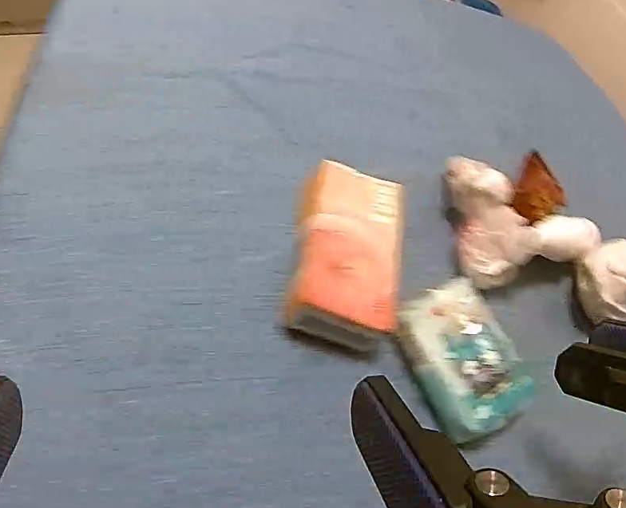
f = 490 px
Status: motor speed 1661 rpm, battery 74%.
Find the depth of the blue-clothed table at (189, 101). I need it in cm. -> 32.2 centimeters
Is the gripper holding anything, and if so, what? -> The gripper doesn't appear to be holding anything.
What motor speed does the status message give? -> The motor speed is 1661 rpm.
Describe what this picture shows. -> Dark gripper fingers are seen over a blue cloth-like surface with an orange-pink box, a teal and white pack, a reddish-brown item and some pale, lumpy soft-looking objects.
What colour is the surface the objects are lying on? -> The surface is blue.
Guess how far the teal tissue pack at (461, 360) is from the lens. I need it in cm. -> 23.3 centimeters
